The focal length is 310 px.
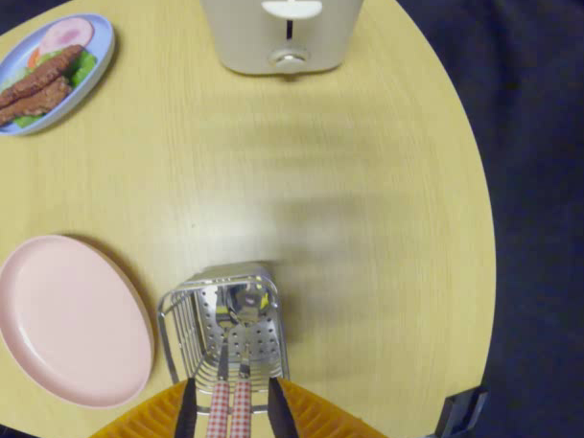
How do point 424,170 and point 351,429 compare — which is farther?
point 424,170

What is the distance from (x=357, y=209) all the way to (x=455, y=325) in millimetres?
181

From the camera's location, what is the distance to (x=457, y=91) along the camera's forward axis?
298 millimetres

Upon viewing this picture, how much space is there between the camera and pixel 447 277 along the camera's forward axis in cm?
28.3

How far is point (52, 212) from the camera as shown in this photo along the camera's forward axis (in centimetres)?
25.1

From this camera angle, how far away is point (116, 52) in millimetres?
267

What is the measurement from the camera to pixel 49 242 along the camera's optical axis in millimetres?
229

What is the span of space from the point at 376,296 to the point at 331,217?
0.311 feet

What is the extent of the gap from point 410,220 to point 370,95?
149 mm

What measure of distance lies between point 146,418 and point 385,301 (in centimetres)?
24.0

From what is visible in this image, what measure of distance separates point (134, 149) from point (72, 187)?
81 millimetres

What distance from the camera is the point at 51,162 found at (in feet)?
0.830

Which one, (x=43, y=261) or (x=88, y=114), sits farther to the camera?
(x=88, y=114)

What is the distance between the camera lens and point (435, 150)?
0.952ft

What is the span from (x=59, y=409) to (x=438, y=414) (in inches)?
19.25

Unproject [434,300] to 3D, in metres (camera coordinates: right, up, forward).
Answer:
(0.149, -0.089, 0.280)

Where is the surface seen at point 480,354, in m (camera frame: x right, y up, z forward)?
(0.237, -0.171, 0.282)

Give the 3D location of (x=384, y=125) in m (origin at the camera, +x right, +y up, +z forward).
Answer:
(0.095, 0.108, 0.287)

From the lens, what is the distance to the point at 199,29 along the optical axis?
0.278m

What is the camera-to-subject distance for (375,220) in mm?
279
